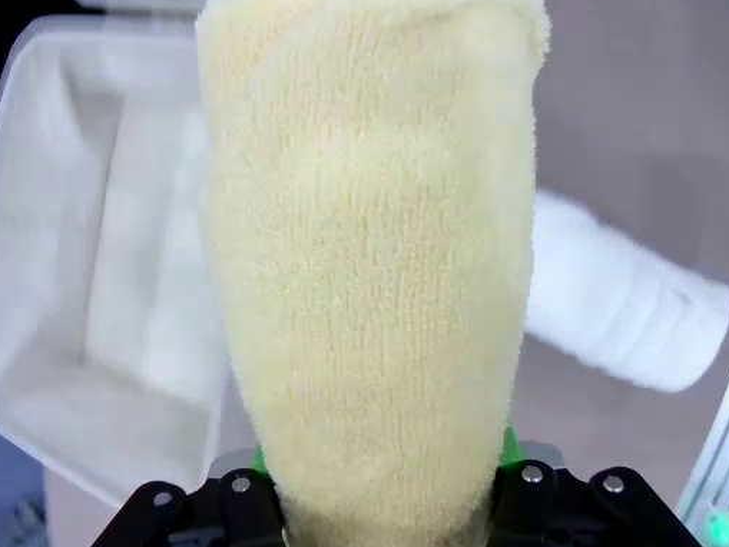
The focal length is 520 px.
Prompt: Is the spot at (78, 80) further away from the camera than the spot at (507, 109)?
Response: Yes

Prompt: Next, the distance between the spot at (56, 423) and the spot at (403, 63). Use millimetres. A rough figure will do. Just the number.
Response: 357

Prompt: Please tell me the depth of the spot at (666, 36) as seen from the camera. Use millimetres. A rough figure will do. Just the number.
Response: 309

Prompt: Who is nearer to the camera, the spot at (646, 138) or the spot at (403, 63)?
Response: spot at (403, 63)

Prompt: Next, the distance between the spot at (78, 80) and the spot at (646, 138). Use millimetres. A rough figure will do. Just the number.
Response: 407

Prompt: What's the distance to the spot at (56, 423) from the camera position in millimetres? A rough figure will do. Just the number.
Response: 316

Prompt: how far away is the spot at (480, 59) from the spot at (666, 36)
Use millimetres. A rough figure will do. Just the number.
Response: 336

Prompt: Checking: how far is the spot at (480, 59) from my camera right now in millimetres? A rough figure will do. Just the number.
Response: 79

